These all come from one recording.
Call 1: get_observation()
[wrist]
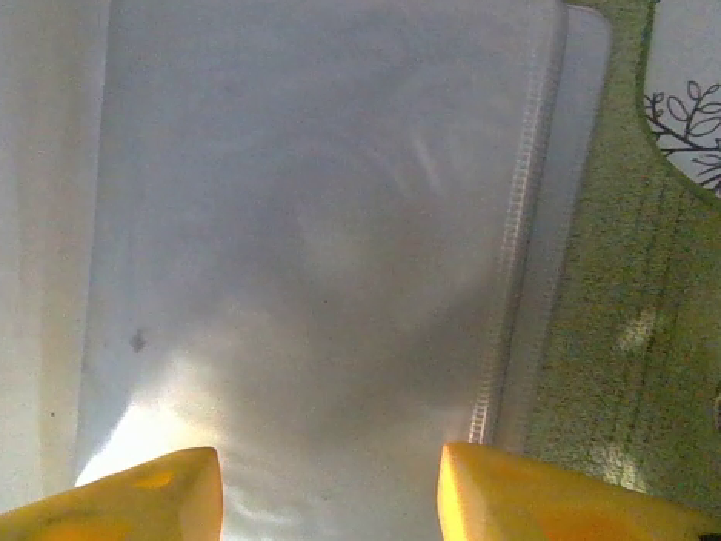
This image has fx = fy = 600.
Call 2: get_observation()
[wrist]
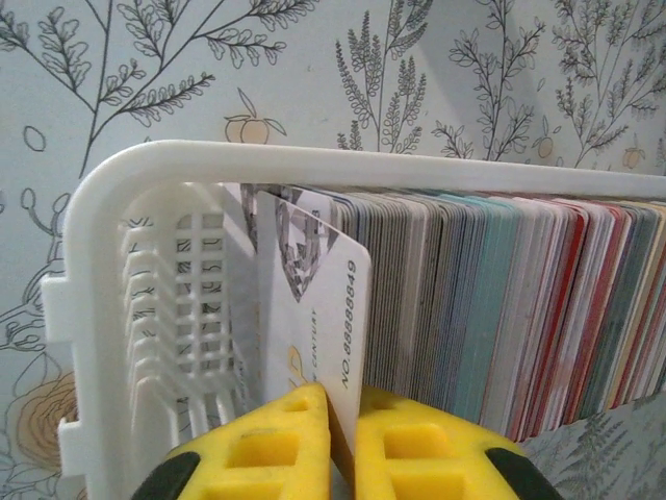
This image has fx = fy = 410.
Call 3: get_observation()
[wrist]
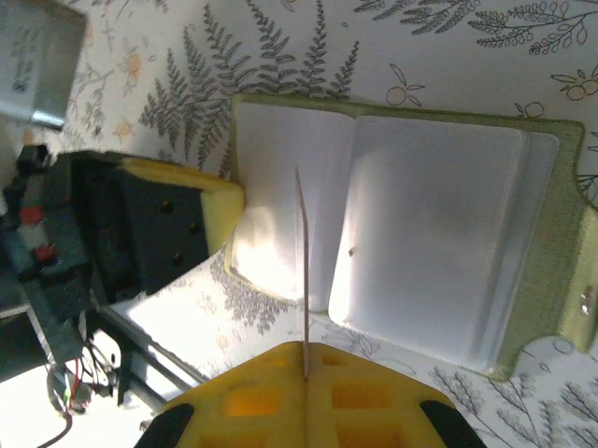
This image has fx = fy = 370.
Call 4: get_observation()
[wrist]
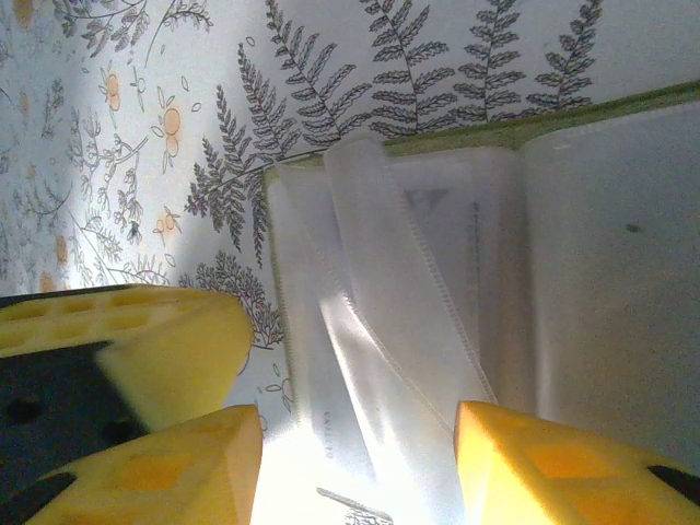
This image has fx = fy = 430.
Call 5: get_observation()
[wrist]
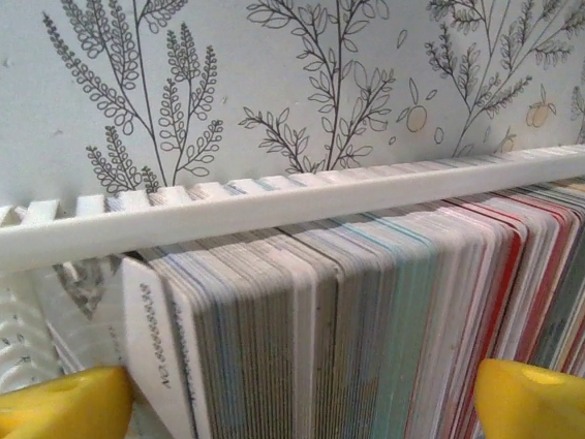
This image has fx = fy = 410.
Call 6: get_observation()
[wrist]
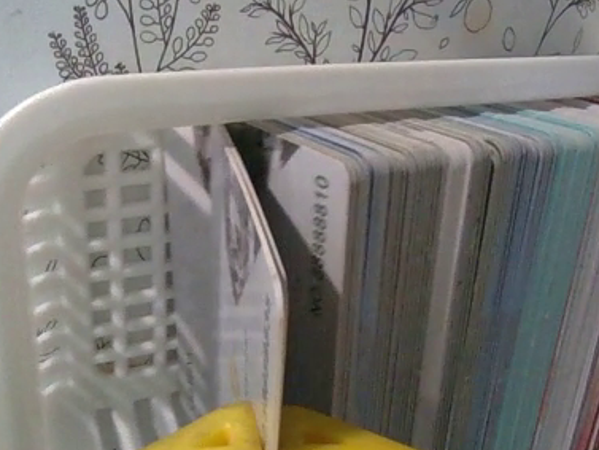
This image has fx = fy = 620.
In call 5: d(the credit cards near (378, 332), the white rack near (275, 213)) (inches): 1.3
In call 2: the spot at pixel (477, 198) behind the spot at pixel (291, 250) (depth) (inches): 0.8
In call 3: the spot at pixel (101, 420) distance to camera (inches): 13.5
